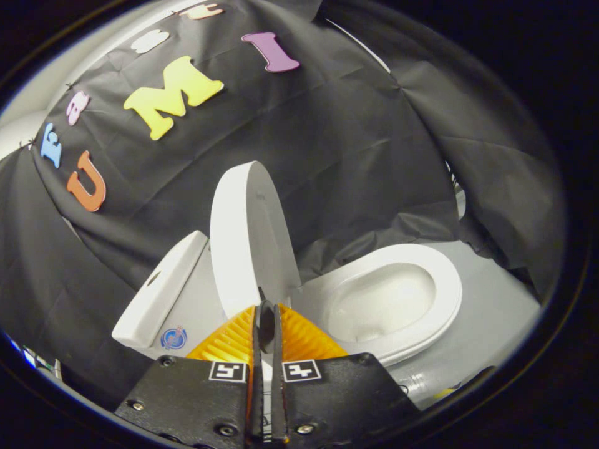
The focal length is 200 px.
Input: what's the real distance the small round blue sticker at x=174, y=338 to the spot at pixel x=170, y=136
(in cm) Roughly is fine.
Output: 84cm
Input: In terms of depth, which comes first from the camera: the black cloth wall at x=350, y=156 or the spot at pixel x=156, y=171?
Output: the spot at pixel x=156, y=171
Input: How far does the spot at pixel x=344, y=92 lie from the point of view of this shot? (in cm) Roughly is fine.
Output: 71cm
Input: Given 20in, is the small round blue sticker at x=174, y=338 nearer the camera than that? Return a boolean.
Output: true
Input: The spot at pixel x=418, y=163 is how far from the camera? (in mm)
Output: 812mm
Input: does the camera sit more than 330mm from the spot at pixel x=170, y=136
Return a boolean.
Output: true
